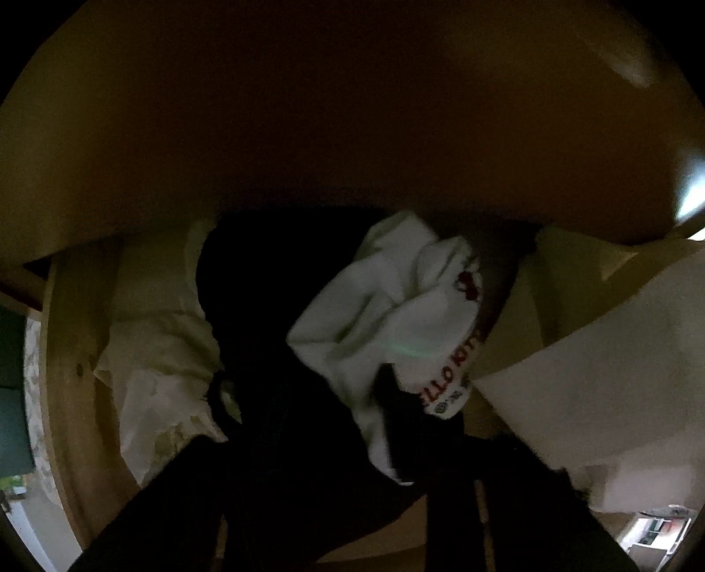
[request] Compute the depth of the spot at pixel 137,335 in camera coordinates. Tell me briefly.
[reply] Approximately 5.2 inches.
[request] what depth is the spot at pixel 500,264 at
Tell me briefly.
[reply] I'd estimate 7.4 inches.
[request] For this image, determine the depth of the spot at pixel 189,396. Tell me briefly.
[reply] Estimated at 4.8 inches.
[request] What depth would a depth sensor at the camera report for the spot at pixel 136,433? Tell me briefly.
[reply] About 4.2 inches from the camera.
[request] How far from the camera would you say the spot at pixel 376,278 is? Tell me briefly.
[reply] Around 4.9 inches.
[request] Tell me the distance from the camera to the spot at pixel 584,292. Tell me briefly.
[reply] Somewhere near 4.9 inches.
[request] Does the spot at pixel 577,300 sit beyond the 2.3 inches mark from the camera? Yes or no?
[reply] Yes
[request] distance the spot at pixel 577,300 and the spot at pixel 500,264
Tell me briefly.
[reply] Roughly 2.8 inches.
